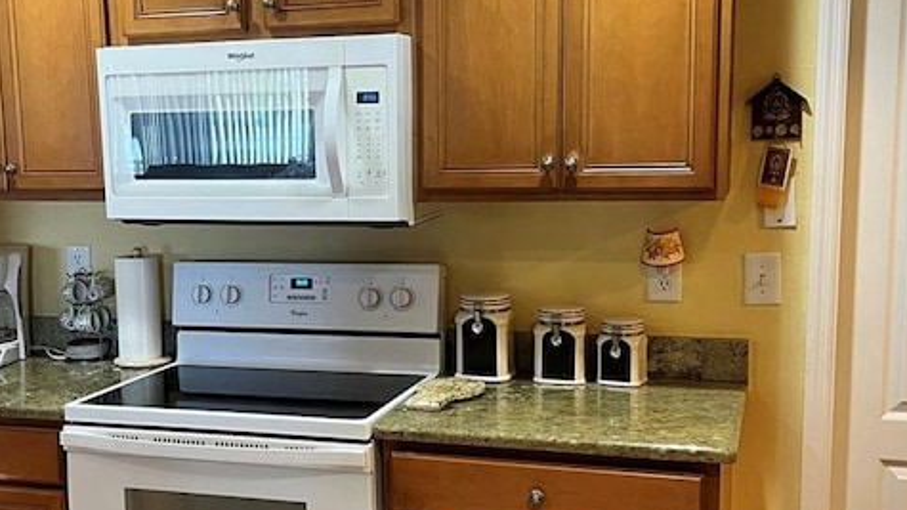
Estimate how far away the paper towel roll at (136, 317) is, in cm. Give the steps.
Endpoints: (138, 250), (140, 368)
Real span ≈ 32.2 cm
Span in pixels = √((140 − 138)² + (368 − 250)²) = 118 px
Focal length ≈ 1190 px
Depth = focal length × real span ÷ span in pixels = 1190 × 32.2 ÷ 118 = 324.7 cm
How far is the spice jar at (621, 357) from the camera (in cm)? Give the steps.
Endpoints: (621, 320), (621, 388)
Real span ≈ 16.4 cm
Span in pixels = 388 − 320 = 68 px
Depth = focal length × real span ÷ span in pixels = 1190 × 16.4 ÷ 68 = 287.0 cm
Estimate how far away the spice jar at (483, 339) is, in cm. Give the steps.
Endpoints: (484, 294), (485, 383)
Real span ≈ 22.0 cm
Span in pixels = √((485 − 484)² + (383 − 294)²) = 89 px
Depth = focal length × real span ÷ span in pixels = 1190 × 22.0 ÷ 89 = 294.2 cm
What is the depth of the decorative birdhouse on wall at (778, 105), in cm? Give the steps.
Endpoints: (778, 75), (778, 142)
Real span ≈ 15.6 cm
Span in pixels = 142 − 75 = 67 px
Depth = focal length × real span ÷ span in pixels = 1190 × 15.6 ÷ 67 = 277.1 cm
